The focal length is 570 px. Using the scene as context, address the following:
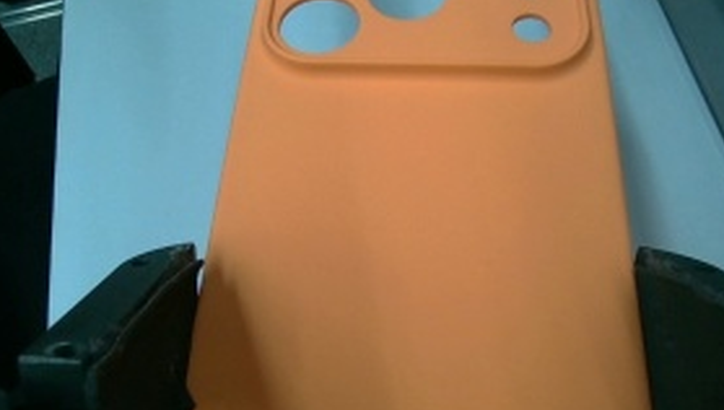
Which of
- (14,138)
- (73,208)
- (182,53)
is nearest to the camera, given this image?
(73,208)

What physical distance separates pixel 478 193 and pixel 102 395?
0.06 meters

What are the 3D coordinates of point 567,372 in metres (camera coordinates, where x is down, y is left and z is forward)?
(0.023, -0.028, 0.077)

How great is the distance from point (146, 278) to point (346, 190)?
1.30 inches

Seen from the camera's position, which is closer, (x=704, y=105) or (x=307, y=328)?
(x=307, y=328)

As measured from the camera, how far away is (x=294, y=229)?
8.8cm

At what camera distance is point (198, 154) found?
0.21 metres

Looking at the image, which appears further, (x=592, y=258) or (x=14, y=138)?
(x=14, y=138)

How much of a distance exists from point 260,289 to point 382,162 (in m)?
0.03

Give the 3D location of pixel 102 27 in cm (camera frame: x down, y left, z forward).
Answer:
(-7.6, 11.0, 24.2)

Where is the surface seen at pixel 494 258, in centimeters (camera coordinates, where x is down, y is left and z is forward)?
(0.8, -2.0, 8.5)

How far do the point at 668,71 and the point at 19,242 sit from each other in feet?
1.02

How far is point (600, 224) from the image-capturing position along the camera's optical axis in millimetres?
86

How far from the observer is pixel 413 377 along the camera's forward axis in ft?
0.25

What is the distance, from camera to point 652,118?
186 mm

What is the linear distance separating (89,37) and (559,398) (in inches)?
9.40

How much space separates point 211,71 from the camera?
0.22 metres

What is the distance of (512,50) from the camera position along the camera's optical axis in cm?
9.9

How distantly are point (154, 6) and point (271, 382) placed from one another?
0.21 metres

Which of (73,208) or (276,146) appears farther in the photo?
(73,208)

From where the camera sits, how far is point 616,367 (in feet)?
0.25

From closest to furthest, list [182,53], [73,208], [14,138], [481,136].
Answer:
[481,136] < [73,208] < [182,53] < [14,138]

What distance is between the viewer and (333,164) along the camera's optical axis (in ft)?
0.30
